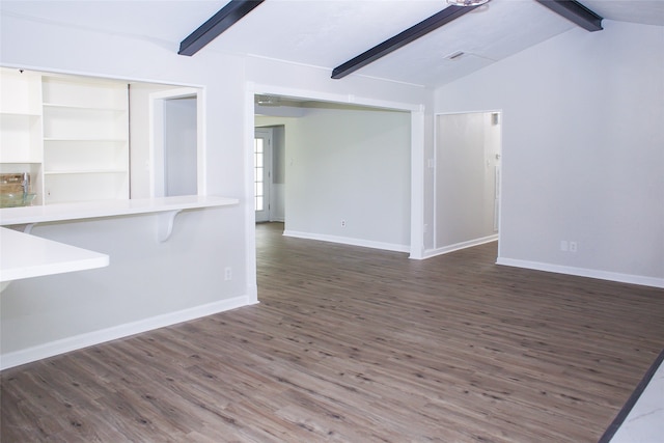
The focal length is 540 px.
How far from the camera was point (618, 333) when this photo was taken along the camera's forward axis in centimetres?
410

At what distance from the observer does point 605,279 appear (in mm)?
5852

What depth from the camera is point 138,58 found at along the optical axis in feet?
12.7

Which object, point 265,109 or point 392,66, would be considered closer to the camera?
point 392,66

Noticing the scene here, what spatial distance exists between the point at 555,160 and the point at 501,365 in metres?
3.49

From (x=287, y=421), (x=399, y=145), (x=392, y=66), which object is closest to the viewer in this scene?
(x=287, y=421)

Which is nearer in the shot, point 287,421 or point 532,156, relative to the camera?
point 287,421

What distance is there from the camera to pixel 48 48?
11.1ft

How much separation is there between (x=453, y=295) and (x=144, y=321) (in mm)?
2822

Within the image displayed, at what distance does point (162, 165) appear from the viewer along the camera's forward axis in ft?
17.5

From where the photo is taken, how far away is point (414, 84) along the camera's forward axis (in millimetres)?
6617

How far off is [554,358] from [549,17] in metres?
3.47

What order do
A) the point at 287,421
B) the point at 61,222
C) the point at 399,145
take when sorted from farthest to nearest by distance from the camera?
the point at 399,145
the point at 61,222
the point at 287,421

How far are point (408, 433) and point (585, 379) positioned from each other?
131 centimetres

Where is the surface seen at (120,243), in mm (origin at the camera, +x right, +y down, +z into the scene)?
(-1522, 157, 3916)

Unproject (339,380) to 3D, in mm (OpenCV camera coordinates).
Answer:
(46, 945, 3236)

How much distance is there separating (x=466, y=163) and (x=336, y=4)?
4174mm

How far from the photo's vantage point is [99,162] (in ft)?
19.3

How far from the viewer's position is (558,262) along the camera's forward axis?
20.5 ft

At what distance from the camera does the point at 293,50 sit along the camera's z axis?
473 centimetres

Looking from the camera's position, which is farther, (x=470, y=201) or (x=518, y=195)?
(x=470, y=201)

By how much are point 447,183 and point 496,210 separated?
5.08ft

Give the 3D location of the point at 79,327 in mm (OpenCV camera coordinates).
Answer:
(-1724, 722, 3709)
